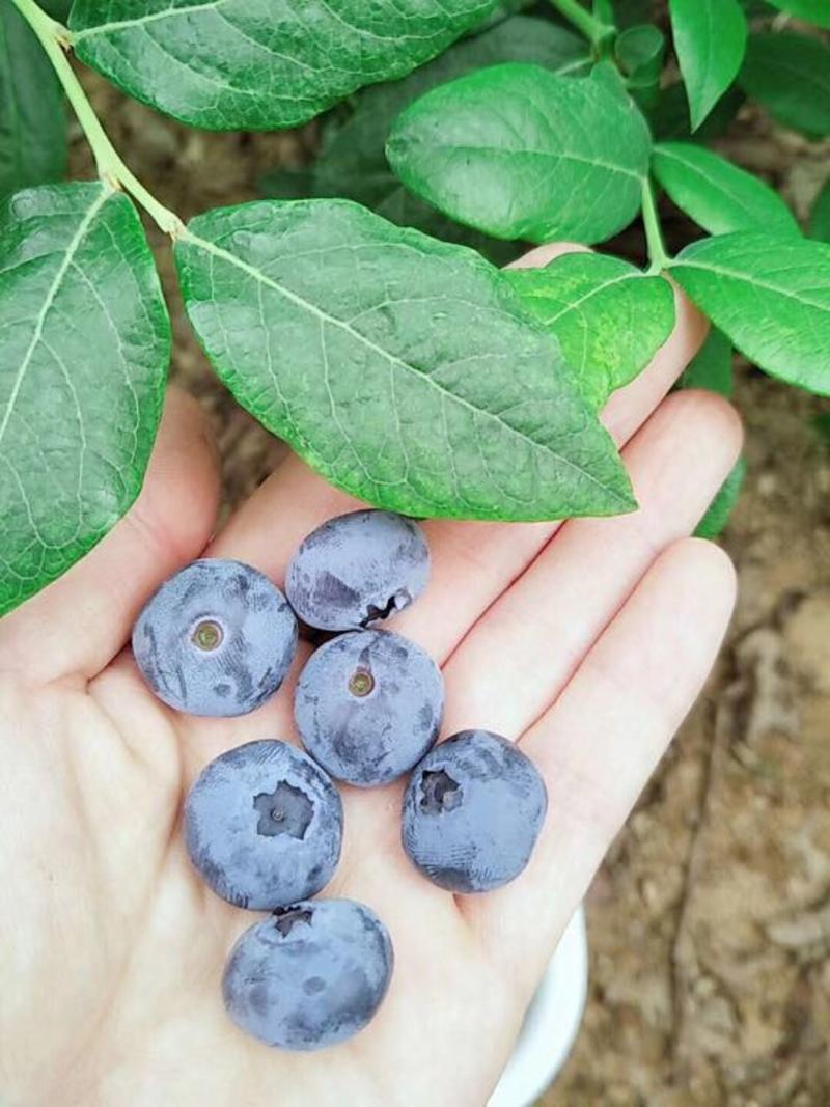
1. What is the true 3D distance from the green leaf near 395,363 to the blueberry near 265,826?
6.5 cm
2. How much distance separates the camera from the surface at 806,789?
36.7 cm
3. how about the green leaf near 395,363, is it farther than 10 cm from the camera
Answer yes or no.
Yes
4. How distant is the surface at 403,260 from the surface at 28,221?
4.5 cm
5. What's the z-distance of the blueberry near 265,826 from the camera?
25.2 cm
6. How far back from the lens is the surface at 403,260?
23.0 cm
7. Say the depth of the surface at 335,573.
26.0 cm
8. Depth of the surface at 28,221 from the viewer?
23.1 cm
